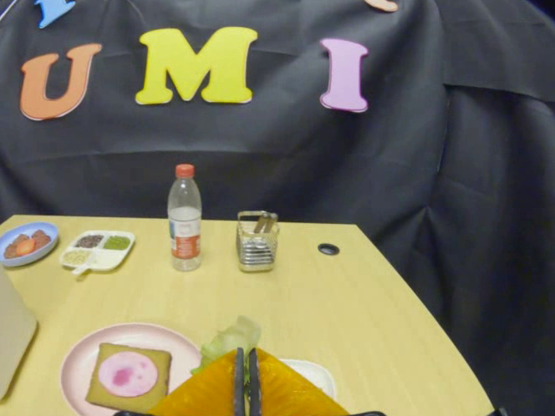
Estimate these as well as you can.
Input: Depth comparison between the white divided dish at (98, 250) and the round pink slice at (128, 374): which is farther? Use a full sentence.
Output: Between the white divided dish at (98, 250) and the round pink slice at (128, 374), the greater distance from the camera belongs to the white divided dish.
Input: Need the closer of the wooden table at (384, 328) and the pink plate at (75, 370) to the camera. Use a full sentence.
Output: In the comparison between the wooden table at (384, 328) and the pink plate at (75, 370), the closer to the camera is the pink plate.
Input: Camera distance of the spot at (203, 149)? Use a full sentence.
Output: The camera sees the spot at (203, 149) at a depth of 80.0 centimeters.
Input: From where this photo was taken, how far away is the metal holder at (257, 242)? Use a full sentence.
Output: Looking through the camera, the metal holder at (257, 242) is about 54.1 centimeters away.
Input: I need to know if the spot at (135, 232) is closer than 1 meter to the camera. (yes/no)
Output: Yes
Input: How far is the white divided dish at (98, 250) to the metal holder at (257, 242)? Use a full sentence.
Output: As the crow flies, the white divided dish at (98, 250) to the metal holder at (257, 242) is 36.9 centimeters.
